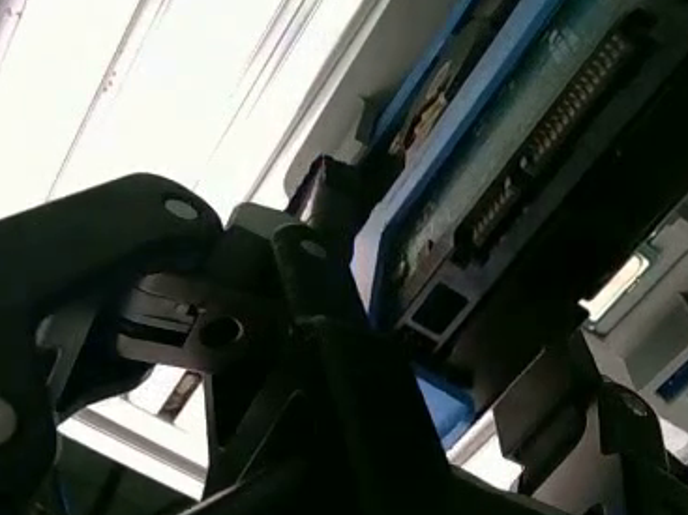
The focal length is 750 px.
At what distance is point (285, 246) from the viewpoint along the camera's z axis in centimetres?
11.4

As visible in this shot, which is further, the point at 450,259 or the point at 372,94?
the point at 372,94

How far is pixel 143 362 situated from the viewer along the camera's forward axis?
103 millimetres

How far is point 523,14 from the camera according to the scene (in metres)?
0.131

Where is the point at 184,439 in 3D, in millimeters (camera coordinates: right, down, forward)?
(-73, 83, 341)

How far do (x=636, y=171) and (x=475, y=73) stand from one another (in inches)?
1.96

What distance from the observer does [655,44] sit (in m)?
0.093

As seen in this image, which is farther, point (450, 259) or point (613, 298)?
point (613, 298)

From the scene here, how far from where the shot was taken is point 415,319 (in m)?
0.111

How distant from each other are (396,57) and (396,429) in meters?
0.184

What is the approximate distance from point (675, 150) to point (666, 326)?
0.195 meters

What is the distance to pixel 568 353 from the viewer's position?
12.5cm

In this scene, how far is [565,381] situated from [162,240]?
0.225ft

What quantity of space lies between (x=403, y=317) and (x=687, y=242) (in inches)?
7.08

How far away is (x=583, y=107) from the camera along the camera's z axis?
0.323 feet

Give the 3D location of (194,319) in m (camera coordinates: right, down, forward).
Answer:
(-0.021, 0.009, 0.104)

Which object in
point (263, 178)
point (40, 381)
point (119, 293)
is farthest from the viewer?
point (263, 178)

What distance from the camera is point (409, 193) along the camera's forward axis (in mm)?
137

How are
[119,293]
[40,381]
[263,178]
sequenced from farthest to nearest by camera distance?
[263,178] > [119,293] > [40,381]

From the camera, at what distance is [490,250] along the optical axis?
109 mm

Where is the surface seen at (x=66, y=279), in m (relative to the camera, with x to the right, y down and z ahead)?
(-0.031, 0.003, 0.085)

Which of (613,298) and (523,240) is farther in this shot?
(613,298)

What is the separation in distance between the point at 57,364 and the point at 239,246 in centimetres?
3.3
